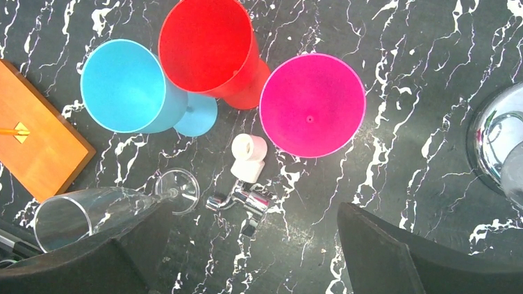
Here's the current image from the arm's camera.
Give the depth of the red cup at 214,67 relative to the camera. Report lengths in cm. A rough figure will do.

33 cm.

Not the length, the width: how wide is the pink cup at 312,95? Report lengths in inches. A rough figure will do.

3 in.

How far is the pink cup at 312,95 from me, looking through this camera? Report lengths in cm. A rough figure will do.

31 cm.

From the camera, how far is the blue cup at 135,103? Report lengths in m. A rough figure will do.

0.33 m.

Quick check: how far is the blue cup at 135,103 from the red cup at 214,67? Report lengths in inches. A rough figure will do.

4 in.

